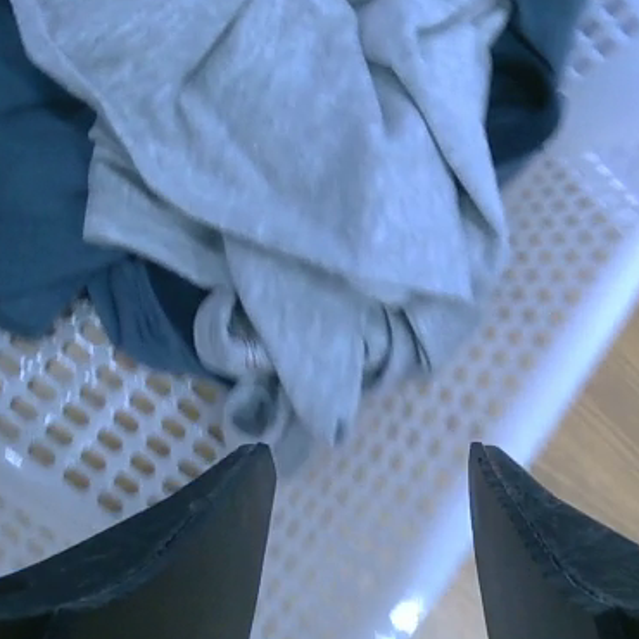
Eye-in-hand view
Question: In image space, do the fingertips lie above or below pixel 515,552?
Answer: In the picture, the fingertips are above pixel 515,552.

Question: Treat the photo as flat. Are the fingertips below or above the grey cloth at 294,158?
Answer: In the photo, the fingertips are below the grey cloth at 294,158.

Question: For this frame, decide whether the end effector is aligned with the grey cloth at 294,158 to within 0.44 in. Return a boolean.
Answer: False

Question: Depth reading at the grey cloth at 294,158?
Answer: Somewhere near 8.3 in.

